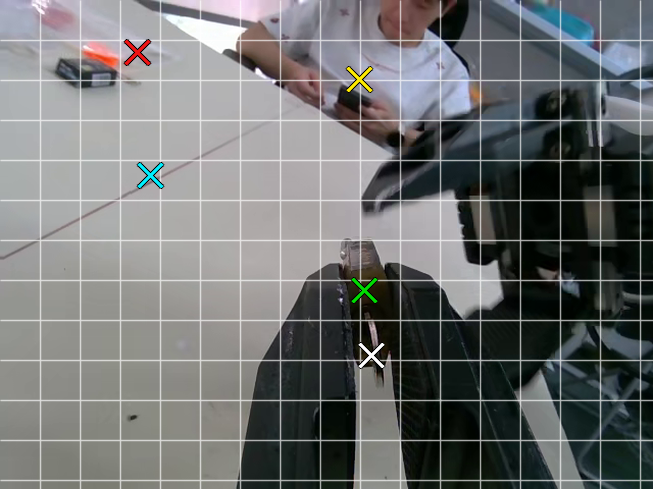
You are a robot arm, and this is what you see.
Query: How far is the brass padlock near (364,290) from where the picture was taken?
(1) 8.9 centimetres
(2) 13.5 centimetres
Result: 1
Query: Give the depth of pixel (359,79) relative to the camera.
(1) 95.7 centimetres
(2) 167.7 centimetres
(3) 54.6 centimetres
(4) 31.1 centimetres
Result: 1
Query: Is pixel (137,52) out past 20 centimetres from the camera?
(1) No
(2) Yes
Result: 2
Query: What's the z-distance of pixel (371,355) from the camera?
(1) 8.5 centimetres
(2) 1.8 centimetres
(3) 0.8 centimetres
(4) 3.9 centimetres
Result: 1
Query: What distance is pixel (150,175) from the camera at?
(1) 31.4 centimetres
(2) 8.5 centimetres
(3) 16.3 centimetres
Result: 1
